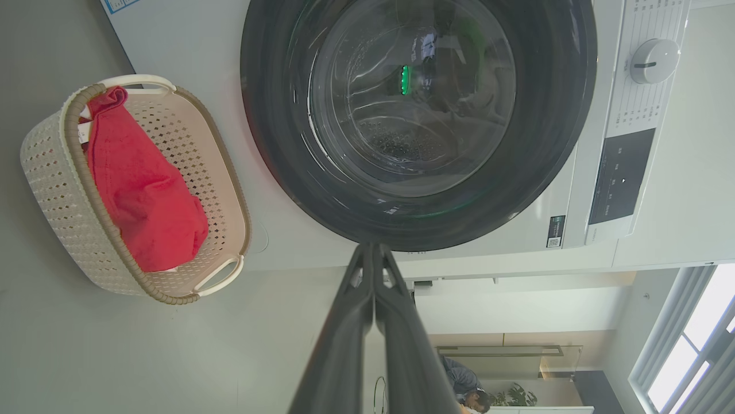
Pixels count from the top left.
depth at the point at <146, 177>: 37.6 cm
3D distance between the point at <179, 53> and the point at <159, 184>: 21.2 cm
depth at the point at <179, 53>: 42.3 cm
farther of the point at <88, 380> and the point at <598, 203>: the point at <598, 203>
